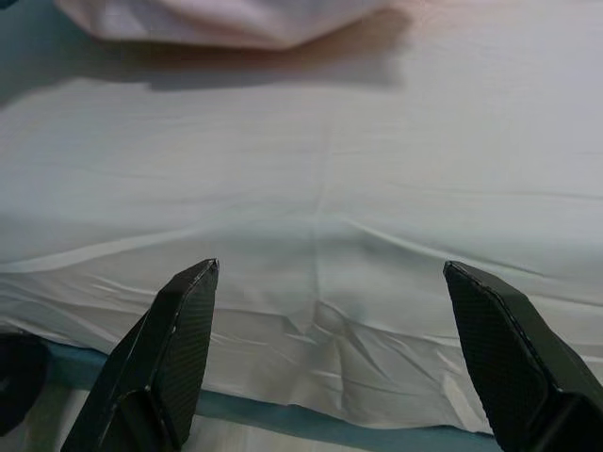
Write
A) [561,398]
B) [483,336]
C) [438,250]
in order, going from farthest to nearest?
[438,250] > [483,336] > [561,398]

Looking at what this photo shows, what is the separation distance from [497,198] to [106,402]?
15.8 cm

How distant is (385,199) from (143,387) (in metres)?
0.129

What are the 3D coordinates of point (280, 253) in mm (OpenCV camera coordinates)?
(-12, 18, 178)

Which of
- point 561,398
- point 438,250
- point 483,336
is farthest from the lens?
point 438,250

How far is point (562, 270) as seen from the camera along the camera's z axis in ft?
0.484

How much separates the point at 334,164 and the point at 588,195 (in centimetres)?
10.9

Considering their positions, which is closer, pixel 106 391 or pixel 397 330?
pixel 106 391

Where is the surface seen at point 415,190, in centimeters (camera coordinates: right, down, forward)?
(5.0, -1.2, 16.7)

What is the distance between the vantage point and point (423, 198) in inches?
6.47

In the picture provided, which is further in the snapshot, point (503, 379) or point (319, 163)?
point (319, 163)

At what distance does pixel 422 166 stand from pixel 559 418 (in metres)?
0.125

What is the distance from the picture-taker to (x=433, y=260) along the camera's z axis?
0.160 metres

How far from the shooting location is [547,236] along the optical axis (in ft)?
0.485

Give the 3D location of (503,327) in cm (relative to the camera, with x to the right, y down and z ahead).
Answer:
(4.3, 2.4, 7.9)

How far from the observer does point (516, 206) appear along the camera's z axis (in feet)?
0.509

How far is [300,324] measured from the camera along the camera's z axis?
0.670 ft

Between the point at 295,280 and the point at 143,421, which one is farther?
the point at 295,280

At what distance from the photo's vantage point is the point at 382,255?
0.551 ft

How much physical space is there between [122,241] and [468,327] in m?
0.167

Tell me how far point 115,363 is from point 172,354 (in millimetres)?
11

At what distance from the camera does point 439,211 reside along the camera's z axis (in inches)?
6.31

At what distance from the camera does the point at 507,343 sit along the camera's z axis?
77mm
